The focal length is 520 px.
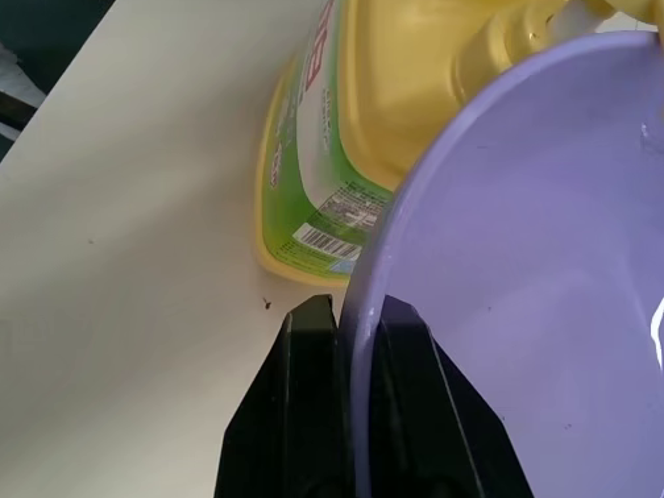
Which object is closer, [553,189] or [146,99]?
[553,189]

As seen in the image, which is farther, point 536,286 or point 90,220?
point 90,220

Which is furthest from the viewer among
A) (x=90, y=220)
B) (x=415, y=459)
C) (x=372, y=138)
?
(x=90, y=220)

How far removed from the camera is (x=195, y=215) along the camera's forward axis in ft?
0.87

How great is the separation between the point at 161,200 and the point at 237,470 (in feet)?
0.73

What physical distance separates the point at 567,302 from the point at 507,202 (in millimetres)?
34

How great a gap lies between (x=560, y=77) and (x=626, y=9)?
0.065 feet

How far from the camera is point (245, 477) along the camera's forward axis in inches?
2.36

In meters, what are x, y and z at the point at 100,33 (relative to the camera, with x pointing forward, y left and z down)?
(0.278, 0.124, -0.116)

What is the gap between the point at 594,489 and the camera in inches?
5.19

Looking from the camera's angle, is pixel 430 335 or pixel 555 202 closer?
pixel 430 335

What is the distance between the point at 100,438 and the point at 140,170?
0.427 feet

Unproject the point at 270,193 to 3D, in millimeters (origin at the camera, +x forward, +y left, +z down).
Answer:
(230, 27, -25)

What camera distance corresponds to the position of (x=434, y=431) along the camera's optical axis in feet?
0.20

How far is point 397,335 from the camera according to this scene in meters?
0.07

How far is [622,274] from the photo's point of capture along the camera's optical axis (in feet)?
0.45

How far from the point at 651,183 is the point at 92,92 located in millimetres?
253

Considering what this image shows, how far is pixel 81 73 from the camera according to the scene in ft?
0.88

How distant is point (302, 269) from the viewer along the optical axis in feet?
0.77

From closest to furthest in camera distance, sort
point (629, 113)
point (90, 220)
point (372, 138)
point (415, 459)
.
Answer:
point (415, 459) < point (629, 113) < point (372, 138) < point (90, 220)

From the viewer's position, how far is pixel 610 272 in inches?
5.36

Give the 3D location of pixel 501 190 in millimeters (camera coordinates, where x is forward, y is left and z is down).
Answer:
(116, -37, -13)
